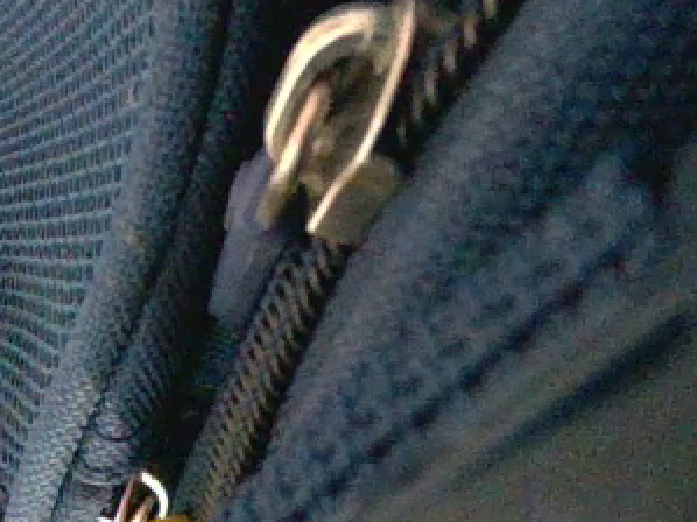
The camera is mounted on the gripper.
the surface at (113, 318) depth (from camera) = 10 centimeters
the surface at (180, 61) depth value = 10 centimeters
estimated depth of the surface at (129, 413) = 11 centimeters
